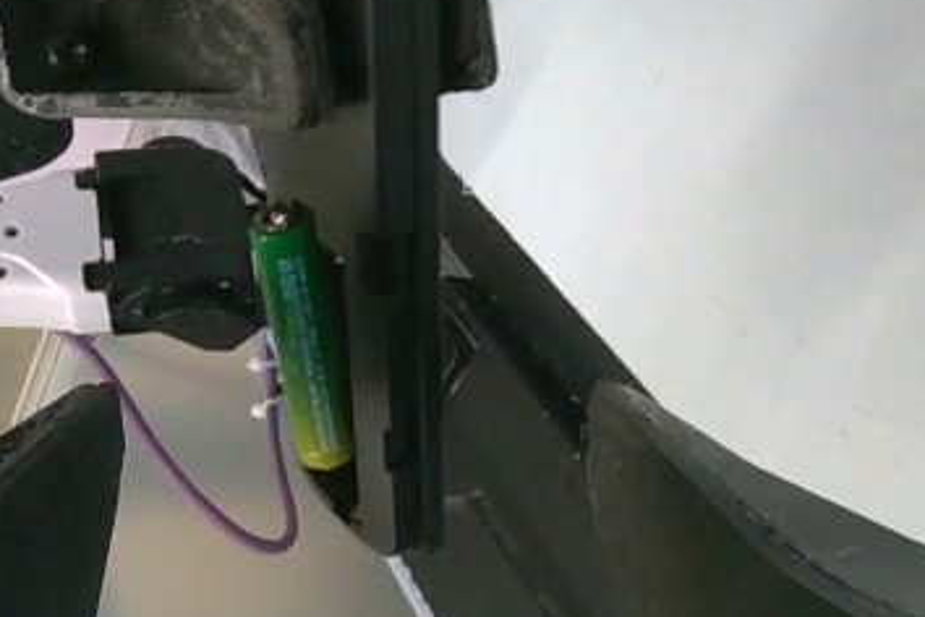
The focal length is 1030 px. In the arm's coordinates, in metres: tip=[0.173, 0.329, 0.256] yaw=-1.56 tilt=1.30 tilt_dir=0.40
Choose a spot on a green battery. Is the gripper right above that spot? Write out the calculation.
Green battery: pixel (293, 273)
Going straight down, the gripper lands at: (353, 396)
Offset right in the picture ≈ 0.005 m (measured parallel to the ground, though from here the point appears left of the landing spot)
Offset up in the picture ≈ 0.016 m
Picture right, in the arm's axes = (cos(yaw), sin(yaw)) = (cos(-1.56), sin(-1.56)) = (0.011, -1.000)
Picture up, in the arm's axes = (-sin(yaw), cos(yaw)) = (1.000, 0.011)
Move = offset right × picture right + offset up × picture up = 0.005 × (0.011, -1.000) + 0.016 × (1.000, 0.011) = (0.016, -0.005) m
Target = tip + move = (0.173, 0.329) + (0.016, -0.005) = (0.189, 0.324) m
Distance to move = √(0.016² + (-0.005)²) = 0.017 m
Lined up (within 0.02 m)? 0.017 < 0.02, so yes
